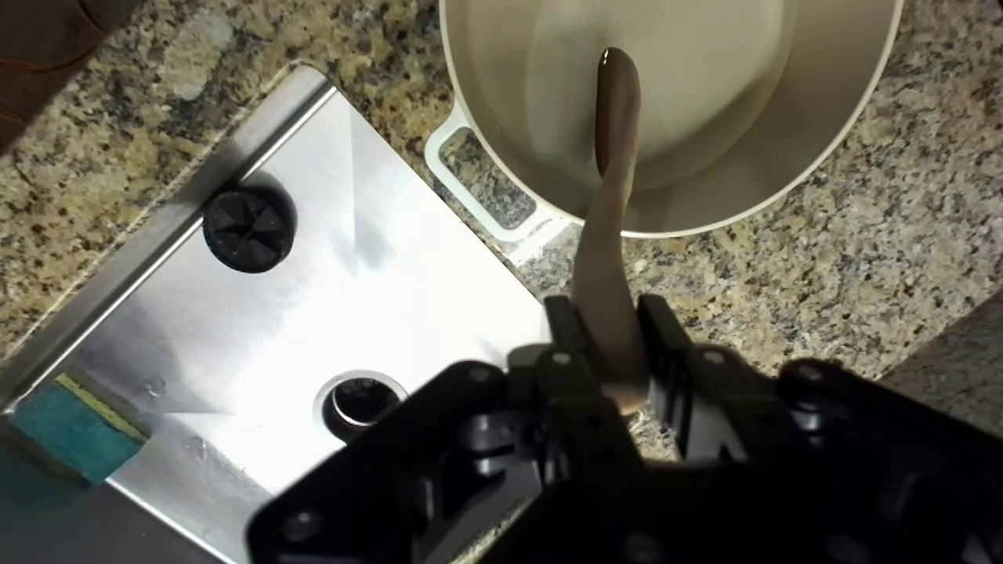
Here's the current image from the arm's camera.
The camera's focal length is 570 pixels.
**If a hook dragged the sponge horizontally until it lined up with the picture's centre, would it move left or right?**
right

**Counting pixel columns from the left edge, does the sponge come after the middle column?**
no

